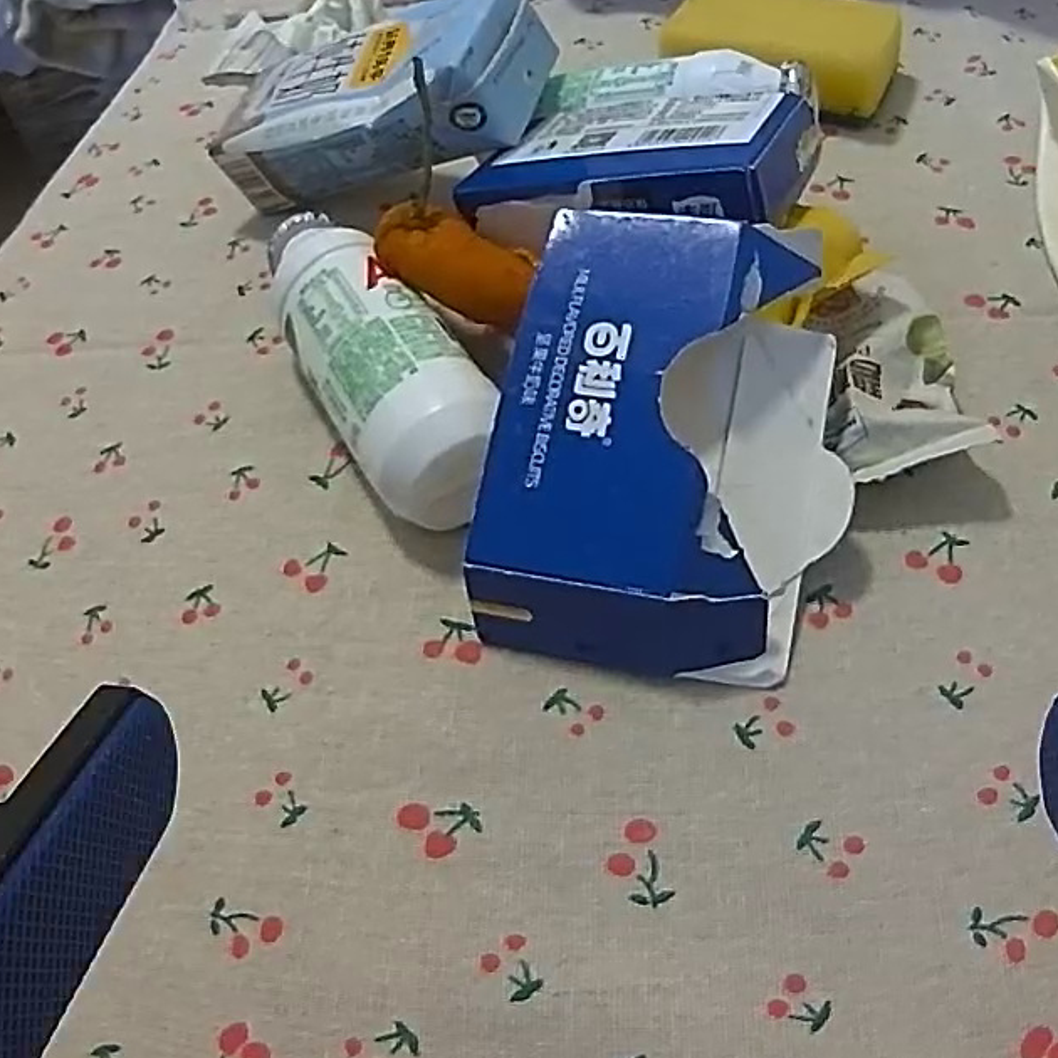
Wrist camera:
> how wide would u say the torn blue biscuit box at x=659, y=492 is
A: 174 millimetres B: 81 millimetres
B: 81 millimetres
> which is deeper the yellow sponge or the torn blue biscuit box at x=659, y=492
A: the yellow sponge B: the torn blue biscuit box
A: the yellow sponge
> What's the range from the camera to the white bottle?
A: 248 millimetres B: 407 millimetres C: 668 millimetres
A: 248 millimetres
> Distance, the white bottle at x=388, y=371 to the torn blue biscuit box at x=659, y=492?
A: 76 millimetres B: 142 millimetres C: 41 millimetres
A: 76 millimetres
